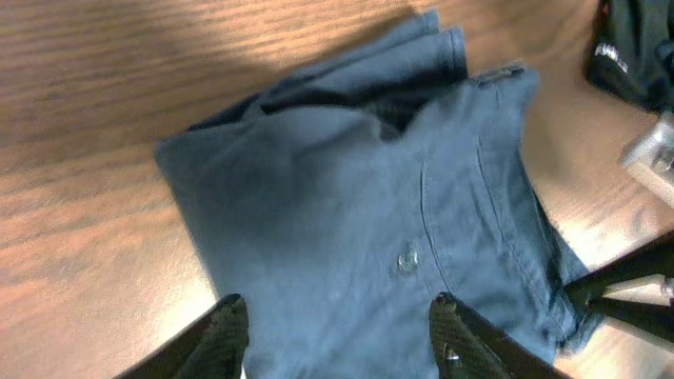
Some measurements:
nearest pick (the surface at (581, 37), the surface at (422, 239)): The surface at (422, 239)
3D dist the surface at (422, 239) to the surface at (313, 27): 16.5 centimeters
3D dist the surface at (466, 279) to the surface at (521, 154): 13.2 centimeters
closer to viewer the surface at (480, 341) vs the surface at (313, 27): The surface at (480, 341)
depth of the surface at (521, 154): 30.8 centimeters
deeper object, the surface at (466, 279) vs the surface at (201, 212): The surface at (466, 279)
